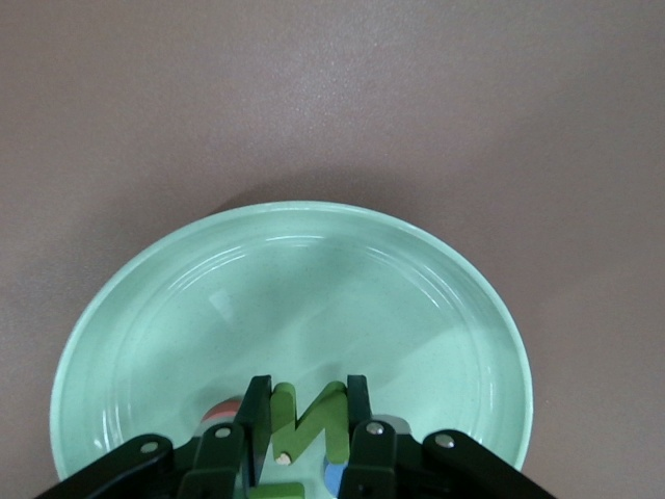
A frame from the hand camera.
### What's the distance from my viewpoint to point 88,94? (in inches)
6.1 inches.

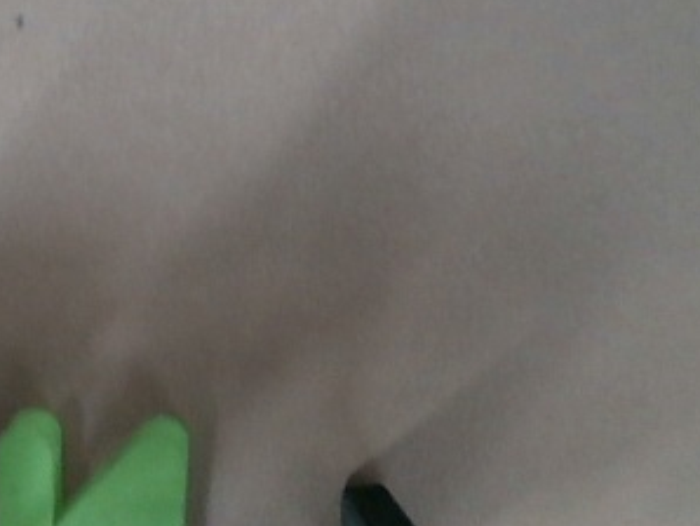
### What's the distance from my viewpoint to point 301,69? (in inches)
5.3 inches.

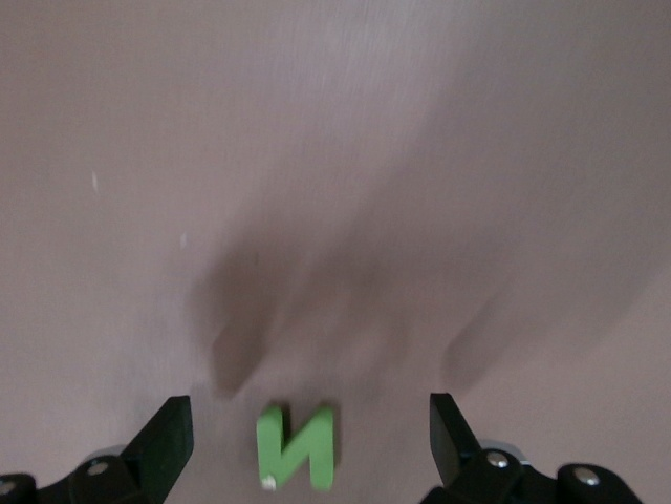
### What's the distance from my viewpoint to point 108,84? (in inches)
5.6 inches.

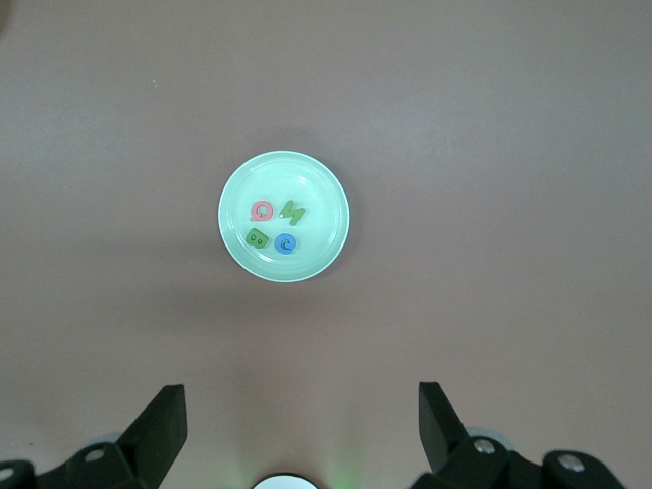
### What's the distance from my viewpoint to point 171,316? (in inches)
25.6 inches.

